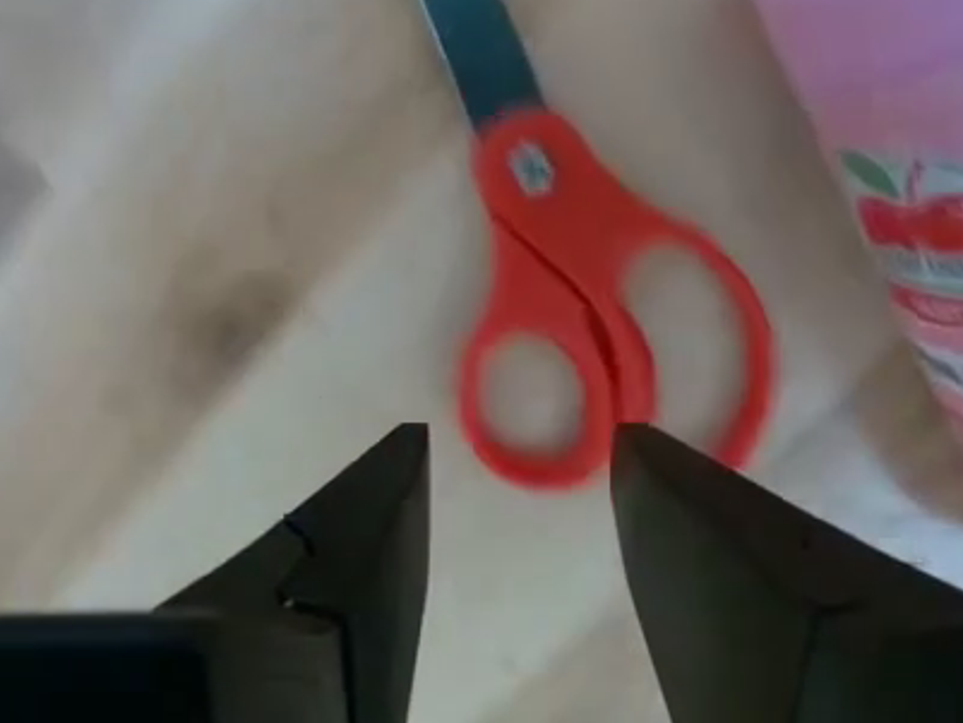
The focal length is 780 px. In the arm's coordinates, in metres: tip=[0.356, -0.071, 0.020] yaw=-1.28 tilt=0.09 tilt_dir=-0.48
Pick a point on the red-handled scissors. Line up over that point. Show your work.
Red-handled scissors: at (565, 318)
Going straight down, the gripper lands at: (506, 380)
Gap right in the image: about 0.010 m
Gap up in the image: about 0.012 m
Image right, in the arm's axes = (cos(yaw), sin(yaw)) = (cos(-1.28), sin(-1.28)) = (0.287, -0.958)
Image up, in the arm's axes = (-sin(yaw), cos(yaw)) = (0.958, 0.287)
Move = gap right * image right + gap up * image up = 0.010 * (0.287, -0.958) + 0.012 * (0.958, 0.287) = (0.014, -0.006) m
Target = tip + move = (0.356, -0.071) + (0.014, -0.006) = (0.370, -0.077) m
Distance to move = sqrt(0.014^2 + (-0.006)^2) = 0.015 m
Lined up to begin with (within 0.02 m)? 0.015 < 0.02, so yes
